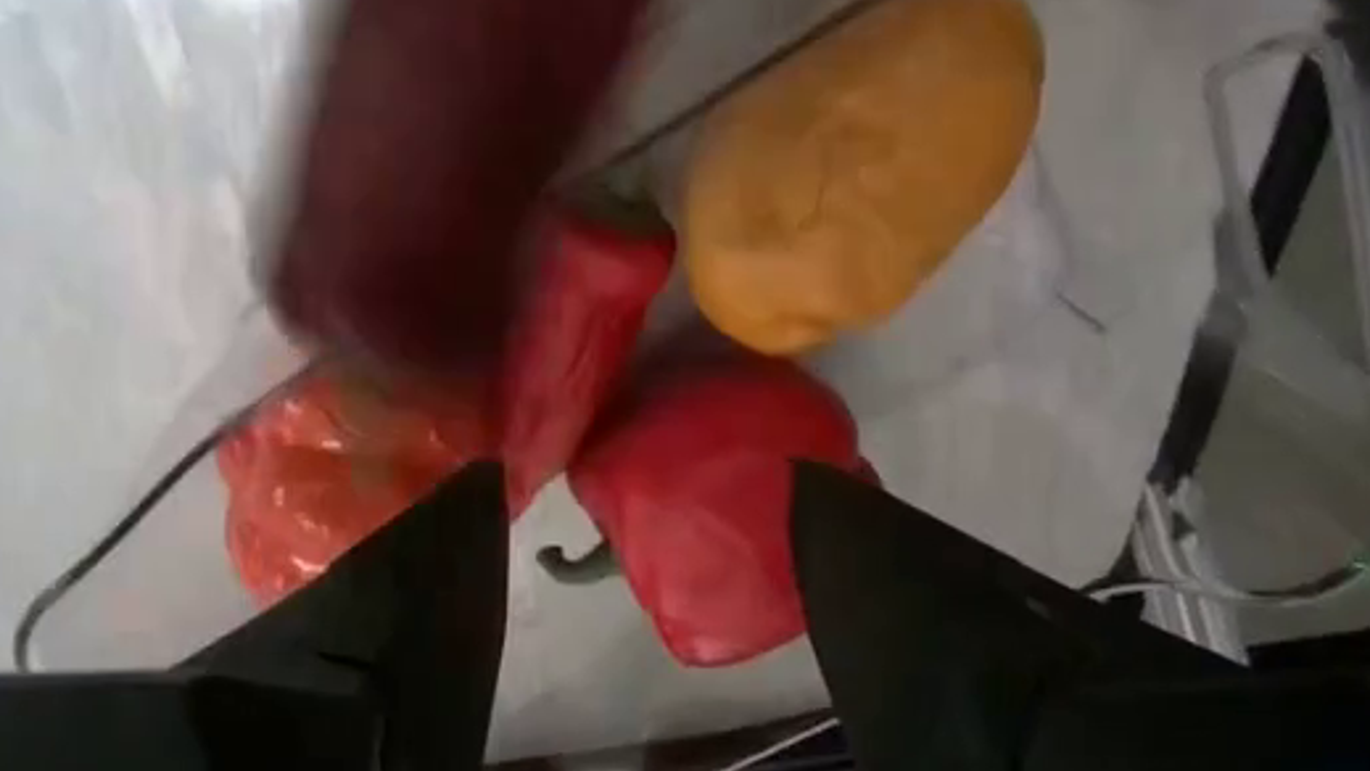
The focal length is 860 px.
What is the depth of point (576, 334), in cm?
19.9
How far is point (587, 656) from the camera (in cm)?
34.0
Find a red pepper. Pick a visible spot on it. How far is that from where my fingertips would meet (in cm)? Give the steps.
Where the fingertips would meet: at (649, 502), depth ≈ 11.0 cm
Red pepper: at (695, 442), depth ≈ 21.5 cm
Forward = object depth − fingertip depth = 21.5 − 11.0 = 10.5 cm
Right of the fingertips ≈ 2.1 cm
Down from the fingertips ≈ 0.3 cm
Distance = √(forward² + right² + down²) = √(10.5² + 2.1² + 0.3²) = 10.7 cm
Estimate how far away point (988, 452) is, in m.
0.31
